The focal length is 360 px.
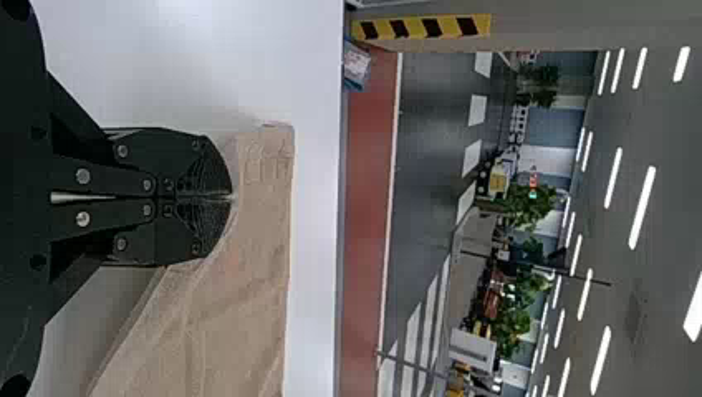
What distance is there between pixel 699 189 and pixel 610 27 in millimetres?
3233

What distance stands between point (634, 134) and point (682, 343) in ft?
13.659

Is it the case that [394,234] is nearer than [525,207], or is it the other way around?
[394,234]

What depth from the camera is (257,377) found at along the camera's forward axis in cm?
46.6

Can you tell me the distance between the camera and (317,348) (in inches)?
25.56

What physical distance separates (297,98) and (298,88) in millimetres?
14

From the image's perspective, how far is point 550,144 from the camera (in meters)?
13.415

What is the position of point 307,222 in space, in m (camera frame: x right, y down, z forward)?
(-0.069, 0.040, 0.562)

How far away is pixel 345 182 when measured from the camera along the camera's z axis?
7.920 ft

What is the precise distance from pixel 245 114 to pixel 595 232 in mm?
9408

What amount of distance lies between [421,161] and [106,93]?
389.0 cm

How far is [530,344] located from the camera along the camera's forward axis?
12181 millimetres

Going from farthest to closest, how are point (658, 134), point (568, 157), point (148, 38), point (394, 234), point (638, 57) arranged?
point (568, 157) → point (638, 57) → point (658, 134) → point (394, 234) → point (148, 38)

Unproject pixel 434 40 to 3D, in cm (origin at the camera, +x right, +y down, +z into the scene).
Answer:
(52.6, -98.8, 225.2)

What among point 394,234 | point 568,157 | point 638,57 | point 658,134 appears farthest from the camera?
point 568,157

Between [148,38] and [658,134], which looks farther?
[658,134]

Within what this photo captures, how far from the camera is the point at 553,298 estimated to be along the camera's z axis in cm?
1169.4

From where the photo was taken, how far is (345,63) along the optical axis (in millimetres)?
2025

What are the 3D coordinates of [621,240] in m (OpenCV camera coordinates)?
(4.514, 0.731, 5.924)

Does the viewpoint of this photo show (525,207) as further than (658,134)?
Yes

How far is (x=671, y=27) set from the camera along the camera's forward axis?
160.7 centimetres

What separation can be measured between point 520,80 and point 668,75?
8465mm

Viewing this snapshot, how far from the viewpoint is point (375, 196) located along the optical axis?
292.6 cm
